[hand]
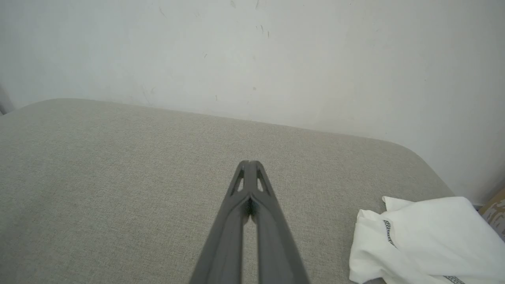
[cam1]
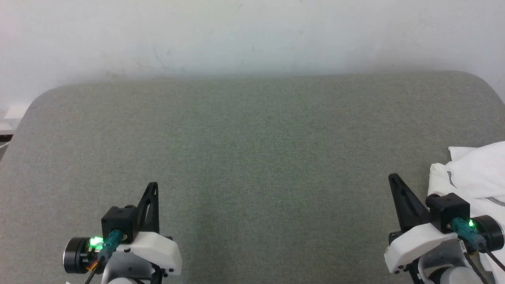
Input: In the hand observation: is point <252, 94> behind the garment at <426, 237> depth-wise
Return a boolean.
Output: true
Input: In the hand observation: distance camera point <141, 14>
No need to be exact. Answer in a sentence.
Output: It's roughly 53 centimetres from the lens.
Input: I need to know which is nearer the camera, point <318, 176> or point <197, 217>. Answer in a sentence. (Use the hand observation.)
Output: That would be point <197, 217>.
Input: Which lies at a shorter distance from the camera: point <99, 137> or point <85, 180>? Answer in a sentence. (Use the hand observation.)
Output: The nearer one is point <85, 180>.
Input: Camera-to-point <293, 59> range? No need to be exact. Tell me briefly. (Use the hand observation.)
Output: Roughly 54 centimetres.
